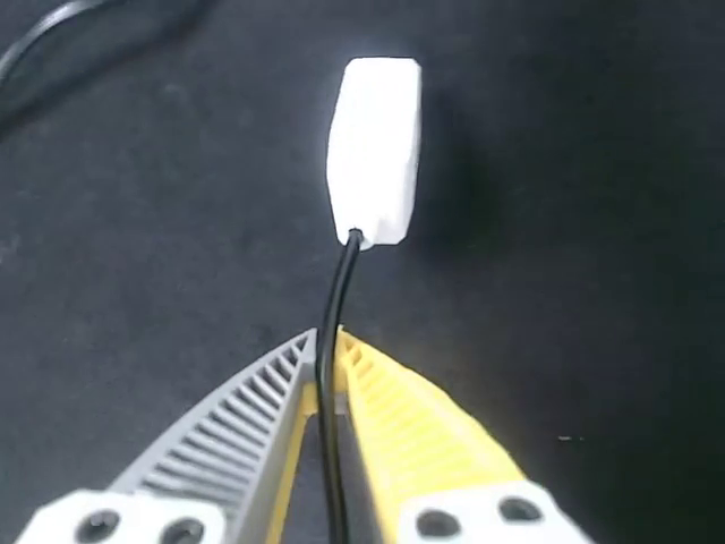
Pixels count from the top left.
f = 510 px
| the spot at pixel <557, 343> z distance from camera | 173 millimeters |
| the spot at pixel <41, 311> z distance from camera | 187 millimeters |
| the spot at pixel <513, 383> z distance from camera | 176 millimeters |
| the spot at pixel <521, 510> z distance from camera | 75 millimeters |
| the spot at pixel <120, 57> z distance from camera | 175 millimeters |
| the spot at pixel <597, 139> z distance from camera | 165 millimeters |
